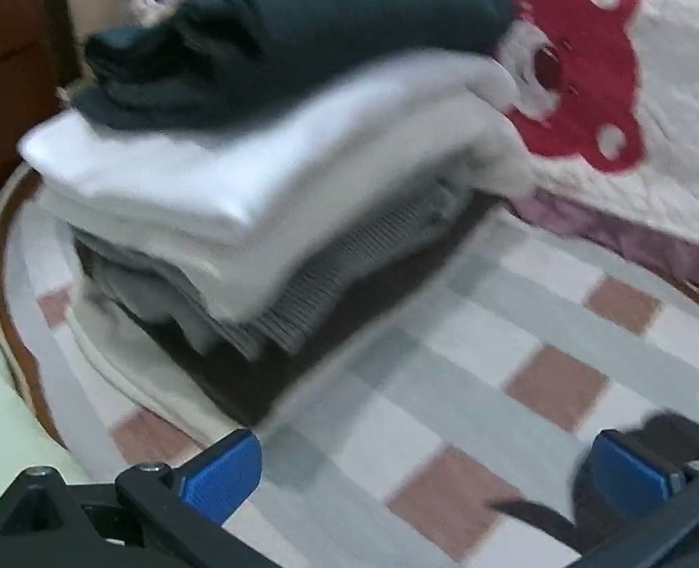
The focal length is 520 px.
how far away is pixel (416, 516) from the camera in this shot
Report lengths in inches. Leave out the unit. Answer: 12.4
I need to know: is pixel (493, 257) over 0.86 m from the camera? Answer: No
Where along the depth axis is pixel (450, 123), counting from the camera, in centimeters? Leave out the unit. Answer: 30.5
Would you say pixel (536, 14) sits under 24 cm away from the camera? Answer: No
